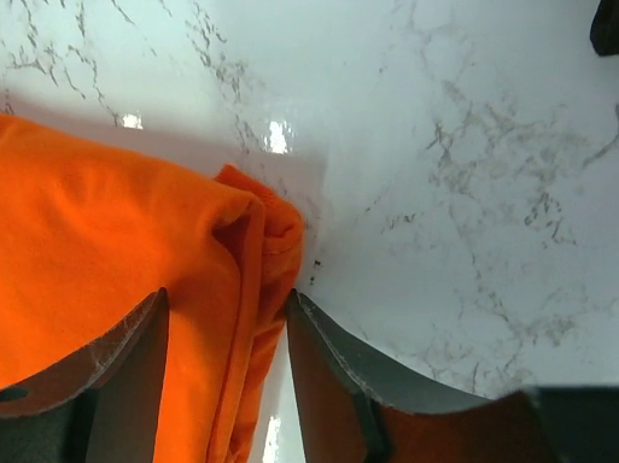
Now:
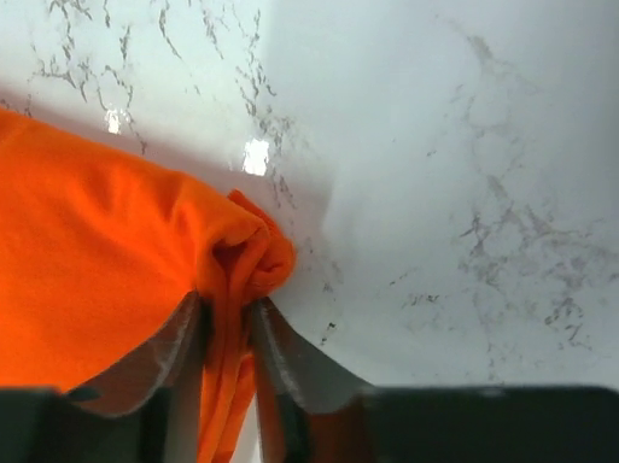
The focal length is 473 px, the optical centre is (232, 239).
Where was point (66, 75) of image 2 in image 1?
[36, 63]
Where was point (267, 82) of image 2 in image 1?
[216, 30]
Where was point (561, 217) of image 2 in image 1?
[523, 110]
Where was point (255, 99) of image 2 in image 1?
[207, 50]
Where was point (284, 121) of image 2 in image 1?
[238, 66]
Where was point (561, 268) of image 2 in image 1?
[532, 163]
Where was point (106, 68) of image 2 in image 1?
[69, 48]
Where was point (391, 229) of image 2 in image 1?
[357, 155]
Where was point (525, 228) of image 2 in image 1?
[488, 128]
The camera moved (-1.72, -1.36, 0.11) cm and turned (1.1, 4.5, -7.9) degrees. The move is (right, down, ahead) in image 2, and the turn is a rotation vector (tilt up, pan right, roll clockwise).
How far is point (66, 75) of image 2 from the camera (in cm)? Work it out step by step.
In image 1: (36, 63)
Lens distortion: small
With the camera's turn undone = (36, 63) rotated by (-1.1, -4.5, 7.9) degrees = (19, 39)
Parallax in x = 19 - 66 = -47 px
Pixels from centre = 19 - 232 = -213 px
Depth = (focal length * move right - pixels from centre * move ahead) / parallax = (473 * (-1.72) - (-213) * 0.11) / (-47) = (-813.56 - (-23.43)) / (-47) = -790.13 / (-47) = 16.8 cm
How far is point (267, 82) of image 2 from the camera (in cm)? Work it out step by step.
In image 1: (216, 30)
Lens distortion: small
With the camera's turn undone = (216, 30) rotated by (-1.1, -4.5, 7.9) degrees = (207, 37)
Parallax in x = 207 - 267 = -60 px
Pixels from centre = 207 - 232 = -25 px
Depth = (focal length * move right - pixels from centre * move ahead) / parallax = (473 * (-1.72) - (-25) * 0.11) / (-60) = (-813.56 - (-2.75)) / (-60) = -810.81 / (-60) = 13.5 cm
